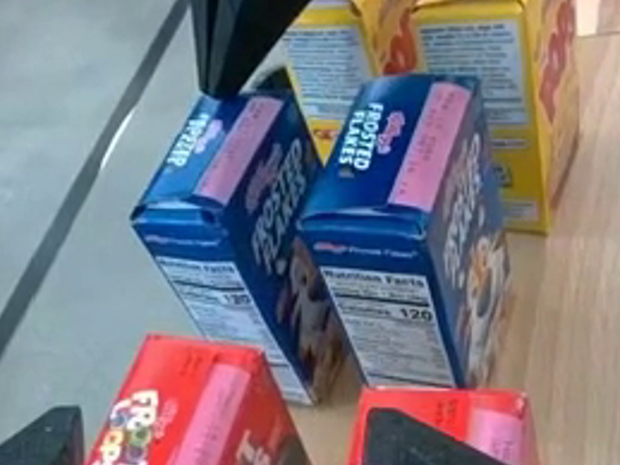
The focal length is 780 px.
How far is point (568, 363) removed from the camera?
333 millimetres

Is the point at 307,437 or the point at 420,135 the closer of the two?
the point at 420,135

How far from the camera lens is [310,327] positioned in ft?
1.074

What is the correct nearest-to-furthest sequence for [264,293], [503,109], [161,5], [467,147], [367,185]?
[367,185] → [467,147] → [264,293] → [503,109] → [161,5]

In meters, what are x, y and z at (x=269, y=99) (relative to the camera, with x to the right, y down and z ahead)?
(-0.017, -0.049, 0.299)

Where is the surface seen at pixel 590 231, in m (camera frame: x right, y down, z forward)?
(0.121, 0.001, 0.376)

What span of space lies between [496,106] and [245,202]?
4.55 inches

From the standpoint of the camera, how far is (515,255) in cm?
37.7

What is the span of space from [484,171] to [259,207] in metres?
0.079

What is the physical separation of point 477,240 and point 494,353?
0.214ft

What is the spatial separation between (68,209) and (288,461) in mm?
1845

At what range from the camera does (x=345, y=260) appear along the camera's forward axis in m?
0.258

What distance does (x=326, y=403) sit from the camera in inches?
13.65

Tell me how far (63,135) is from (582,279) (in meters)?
2.073

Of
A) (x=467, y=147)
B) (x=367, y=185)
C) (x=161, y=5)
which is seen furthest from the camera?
(x=161, y=5)

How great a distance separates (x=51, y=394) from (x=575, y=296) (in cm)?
140.2

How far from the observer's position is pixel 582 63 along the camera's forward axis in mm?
454

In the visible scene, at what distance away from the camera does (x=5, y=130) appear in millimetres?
2353

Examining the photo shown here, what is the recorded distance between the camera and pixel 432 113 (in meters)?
0.267

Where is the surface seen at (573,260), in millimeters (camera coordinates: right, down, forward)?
(112, 13, 367)

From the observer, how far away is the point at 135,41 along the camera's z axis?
2486 millimetres

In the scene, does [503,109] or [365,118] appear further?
[503,109]

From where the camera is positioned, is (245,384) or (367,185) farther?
(367,185)
